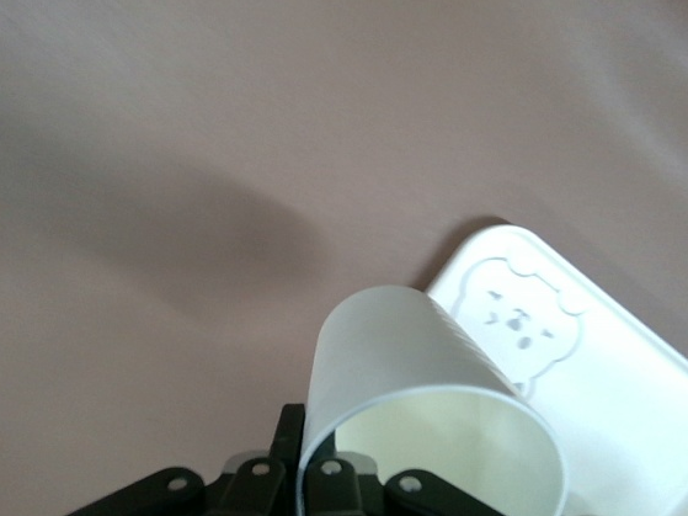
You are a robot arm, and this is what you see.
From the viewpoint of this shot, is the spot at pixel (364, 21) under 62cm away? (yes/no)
yes
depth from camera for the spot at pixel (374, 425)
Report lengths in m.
Somewhere near 0.185m.
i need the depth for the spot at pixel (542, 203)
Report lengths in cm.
Roughly 30.7cm.
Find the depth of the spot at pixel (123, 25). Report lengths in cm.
24.7cm or so.
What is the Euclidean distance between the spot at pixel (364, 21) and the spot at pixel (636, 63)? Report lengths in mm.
Just about 172mm.
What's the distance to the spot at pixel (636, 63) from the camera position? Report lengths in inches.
It's roughly 11.7in from the lens.
